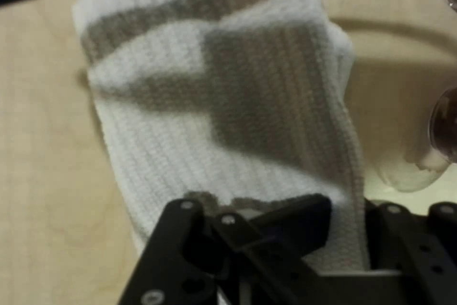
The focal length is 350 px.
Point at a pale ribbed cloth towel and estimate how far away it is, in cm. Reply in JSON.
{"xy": [220, 62], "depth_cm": 14.5}
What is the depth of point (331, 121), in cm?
13.9
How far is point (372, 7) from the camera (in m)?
0.202
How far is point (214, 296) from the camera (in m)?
0.089
